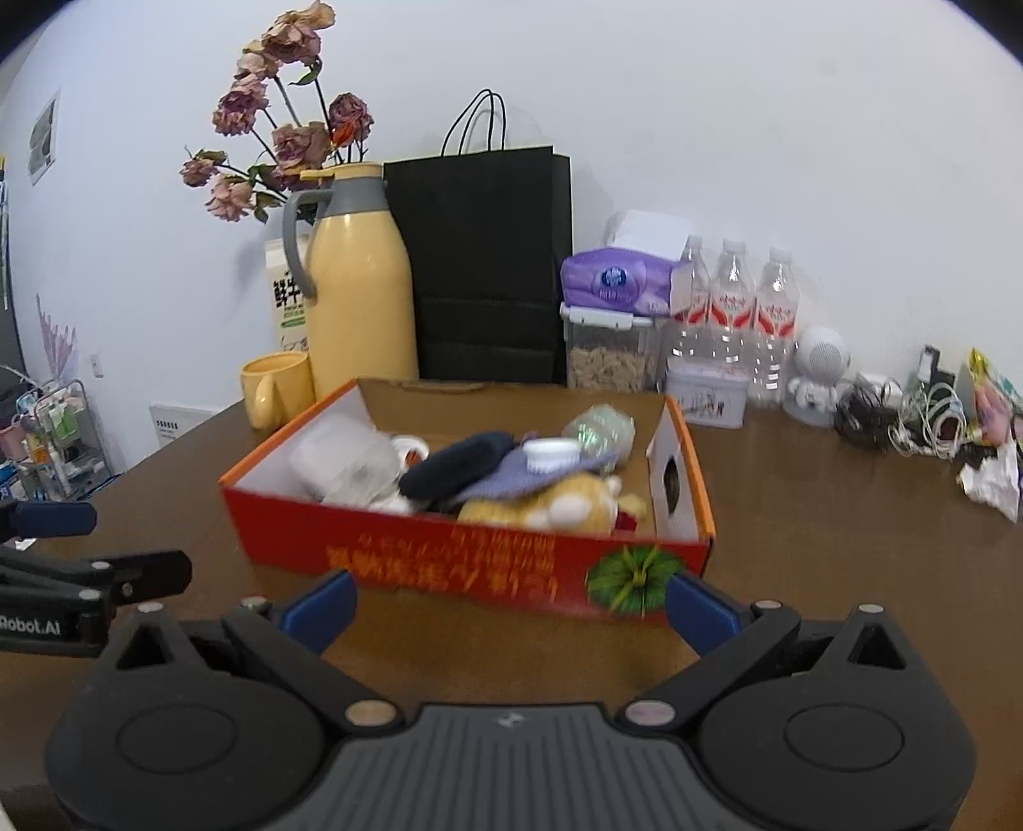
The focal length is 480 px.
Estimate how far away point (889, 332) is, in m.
0.521
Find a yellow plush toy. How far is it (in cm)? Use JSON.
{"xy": [580, 503], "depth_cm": 27.1}
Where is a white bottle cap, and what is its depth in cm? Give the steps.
Location: (545, 454)
Endpoints: (526, 456), (580, 453)
Span in the image = sqrt((580 - 526)^2 + (456 - 453)^2) = 54 px
Real span: about 3.6 cm
Distance = focal length * real span / span in the image = 480 * 3.6 / 54 = 32.0 cm
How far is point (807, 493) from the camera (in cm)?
40.8
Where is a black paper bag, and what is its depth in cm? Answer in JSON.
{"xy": [484, 223], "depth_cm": 54.8}
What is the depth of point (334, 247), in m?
0.470
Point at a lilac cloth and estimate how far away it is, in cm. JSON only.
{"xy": [513, 480], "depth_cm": 29.4}
